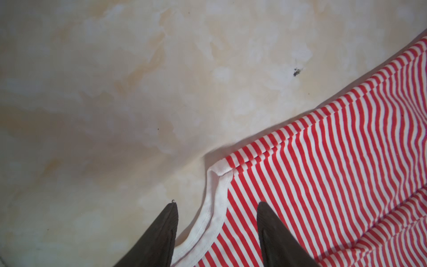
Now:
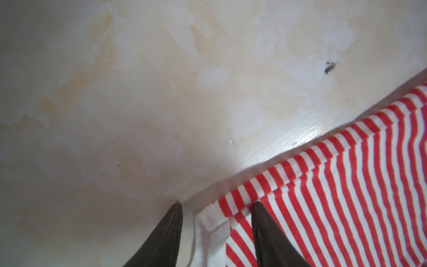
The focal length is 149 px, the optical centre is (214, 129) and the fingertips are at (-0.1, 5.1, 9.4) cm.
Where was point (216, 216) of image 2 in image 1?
[224, 166]
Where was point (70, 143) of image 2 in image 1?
[129, 111]
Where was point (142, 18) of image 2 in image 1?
[182, 36]
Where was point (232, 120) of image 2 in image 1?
[233, 102]
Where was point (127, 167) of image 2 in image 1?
[163, 130]
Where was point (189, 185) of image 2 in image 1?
[204, 145]
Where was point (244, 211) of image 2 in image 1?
[243, 166]
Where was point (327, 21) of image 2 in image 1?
[293, 43]
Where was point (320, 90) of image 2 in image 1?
[291, 86]
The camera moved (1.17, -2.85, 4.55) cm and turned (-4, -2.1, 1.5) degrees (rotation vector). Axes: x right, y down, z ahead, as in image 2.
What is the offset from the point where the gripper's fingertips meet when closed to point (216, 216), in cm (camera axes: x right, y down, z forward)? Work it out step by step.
In image 1: (224, 166)
Lens distortion: small
Corrected for the turn = (224, 166) rotated by (4, 2.1, -1.5) degrees = (230, 155)
Parallax in y = 155 - 216 = -61 px
Pixels from centre = 155 - 129 = 26 px
Depth = (focal length * move down - pixels from centre * move ahead) / parallax = (149 * (-2.85) - 26 * 4.55) / (-61) = (-424.65 - 118.3) / (-61) = -542.95 / (-61) = 8.9 cm
Right of the camera ~ 0.1 cm
Down from the camera ~ 4.9 cm
From the fingertips = (right, down, depth) - fingertips = (0.1, 4.9, 8.9) - (-0.1, 5.1, 9.4) = (0.2, -0.2, -0.5) cm
Between the fingers? yes
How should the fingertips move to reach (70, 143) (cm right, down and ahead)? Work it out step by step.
In image 1: (129, 111)
Lens distortion: small
Corrected for the turn = (129, 111) rotated by (4, 2.1, -1.5) degrees = (135, 103)
Parallax in x = 135 - 70 = 65 px
Pixels from centre = 135 - 214 = -79 px
Depth = (focal length * move right - pixels from centre * move ahead) / parallax = (149 * 1.17 - (-79) * 4.55) / 65 = (174.33 - (-359.45)) / 65 = 533.78 / 65 = 8.2 cm
Right of the camera = (x - centre x) * depth / focal length = (70 - 214) * 8.2 / 149 = -7.9 cm
Down from the camera = (y - centre y) * depth / focal length = (143 - 129) * 8.2 / 149 = 0.8 cm
From the fingertips = (right, down, depth) - fingertips = (-7.9, 0.8, 8.2) - (-0.1, 5.1, 9.4) = (-7.8, -4.3, -1.2) cm
Between the fingers? no
